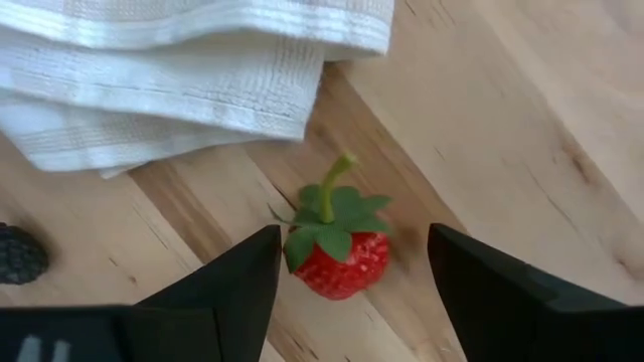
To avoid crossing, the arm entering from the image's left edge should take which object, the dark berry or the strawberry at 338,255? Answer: The dark berry.
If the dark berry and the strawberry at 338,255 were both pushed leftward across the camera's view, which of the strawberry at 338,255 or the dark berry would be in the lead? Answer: The dark berry.
